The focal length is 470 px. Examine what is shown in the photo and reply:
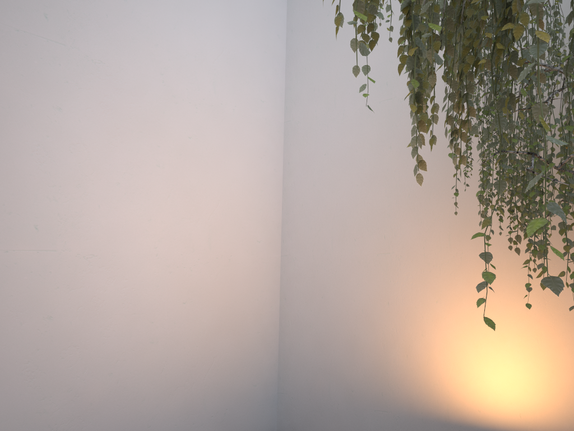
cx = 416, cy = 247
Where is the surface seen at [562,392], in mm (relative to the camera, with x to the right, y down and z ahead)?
(662, 659, 2143)

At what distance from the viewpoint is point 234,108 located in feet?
9.06

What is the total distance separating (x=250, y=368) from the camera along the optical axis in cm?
285

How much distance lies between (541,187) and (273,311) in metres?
1.97

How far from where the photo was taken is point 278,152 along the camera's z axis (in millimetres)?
3058

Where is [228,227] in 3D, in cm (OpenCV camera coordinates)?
(-110, -11, 272)

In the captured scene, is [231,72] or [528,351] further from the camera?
[231,72]

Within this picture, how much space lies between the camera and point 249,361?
284 centimetres

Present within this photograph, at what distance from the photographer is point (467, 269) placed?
2.40 meters

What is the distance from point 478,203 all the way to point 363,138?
0.85m

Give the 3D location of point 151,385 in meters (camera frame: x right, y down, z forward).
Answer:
(-1.31, 0.68, 2.32)

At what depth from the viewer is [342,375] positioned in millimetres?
2774

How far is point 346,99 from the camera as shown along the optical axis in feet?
9.34

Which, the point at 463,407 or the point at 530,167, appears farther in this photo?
the point at 463,407

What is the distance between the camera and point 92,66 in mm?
2104

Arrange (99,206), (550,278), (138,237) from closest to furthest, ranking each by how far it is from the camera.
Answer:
(550,278) → (99,206) → (138,237)

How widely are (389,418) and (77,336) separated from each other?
5.07ft

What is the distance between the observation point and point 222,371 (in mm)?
2673

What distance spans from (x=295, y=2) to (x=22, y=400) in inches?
104

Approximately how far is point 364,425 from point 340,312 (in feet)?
2.15

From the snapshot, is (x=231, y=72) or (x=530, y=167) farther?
(x=231, y=72)

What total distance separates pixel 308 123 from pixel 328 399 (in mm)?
1712

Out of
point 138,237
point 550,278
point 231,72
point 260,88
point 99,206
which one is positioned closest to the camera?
point 550,278
